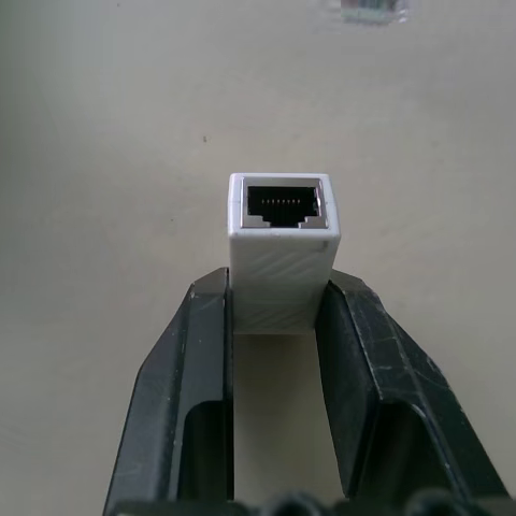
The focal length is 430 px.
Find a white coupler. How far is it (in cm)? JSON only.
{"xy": [281, 242], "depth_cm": 7.7}
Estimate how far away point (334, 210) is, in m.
0.080
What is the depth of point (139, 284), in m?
0.107
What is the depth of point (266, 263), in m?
0.081
